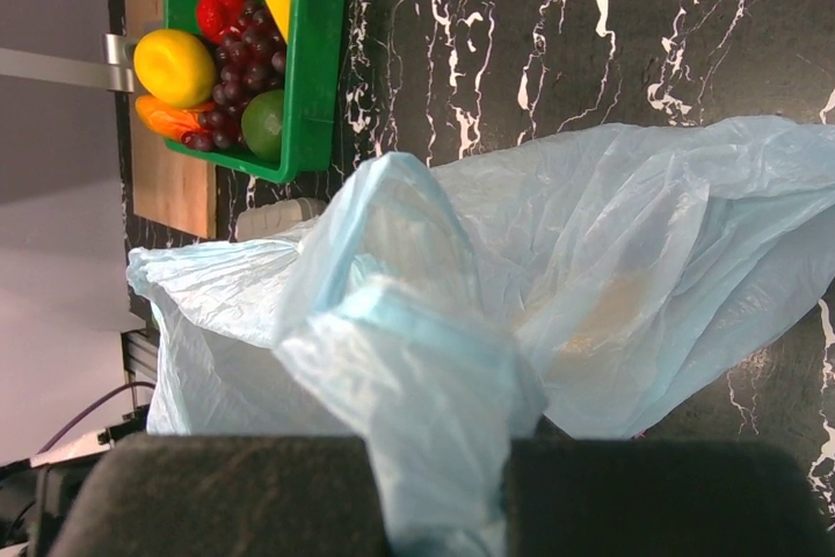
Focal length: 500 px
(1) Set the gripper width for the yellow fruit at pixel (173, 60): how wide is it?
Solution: Maybe 7.2 cm.
